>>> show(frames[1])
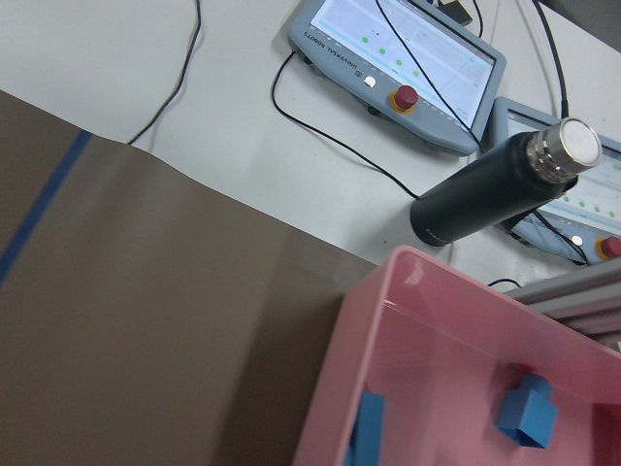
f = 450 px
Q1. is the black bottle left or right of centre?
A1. right

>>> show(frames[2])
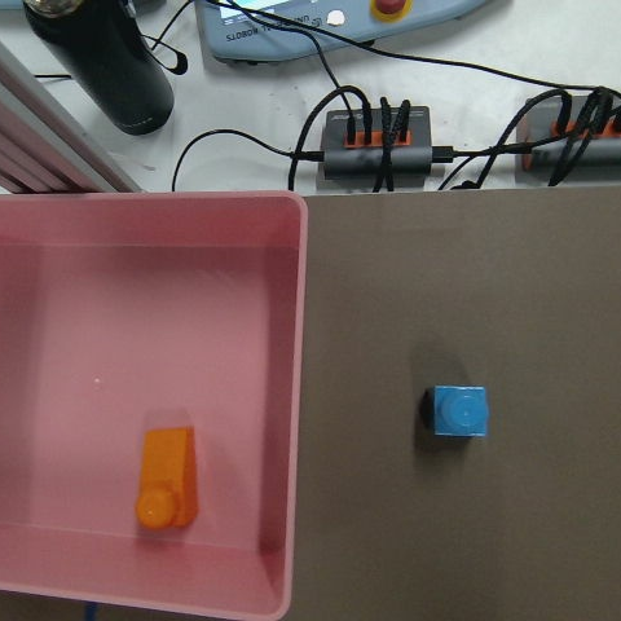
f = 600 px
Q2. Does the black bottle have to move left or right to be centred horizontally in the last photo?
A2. right

